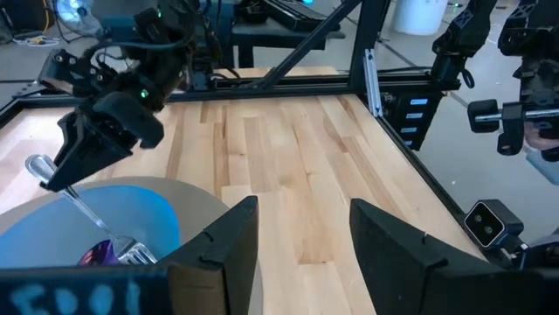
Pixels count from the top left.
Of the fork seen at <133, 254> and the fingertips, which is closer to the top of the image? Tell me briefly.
The fingertips are nearer the top of the image than the fork seen at <133, 254>.
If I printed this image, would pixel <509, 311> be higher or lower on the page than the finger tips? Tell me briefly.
In the image, pixel <509, 311> appears lower than the finger tips.
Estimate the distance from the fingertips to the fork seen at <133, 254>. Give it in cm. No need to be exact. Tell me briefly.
roughly 27 cm
